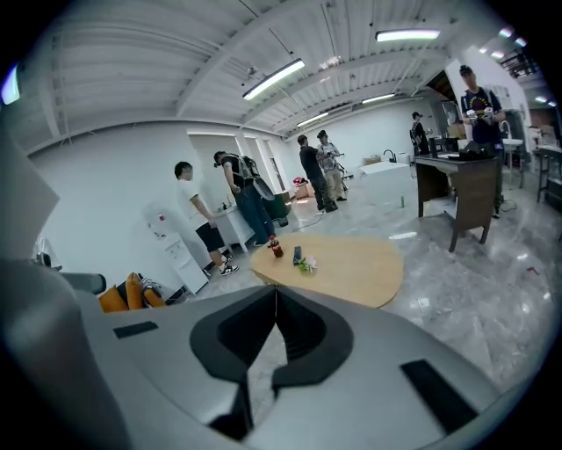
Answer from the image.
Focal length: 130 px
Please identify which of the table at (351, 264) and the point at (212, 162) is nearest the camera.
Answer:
the table at (351, 264)
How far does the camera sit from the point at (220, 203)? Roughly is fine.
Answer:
261 centimetres
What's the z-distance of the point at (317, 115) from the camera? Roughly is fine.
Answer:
384 centimetres
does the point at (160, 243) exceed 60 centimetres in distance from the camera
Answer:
yes
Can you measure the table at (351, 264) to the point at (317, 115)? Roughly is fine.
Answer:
516 centimetres
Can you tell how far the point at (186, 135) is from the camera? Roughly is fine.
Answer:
201 centimetres
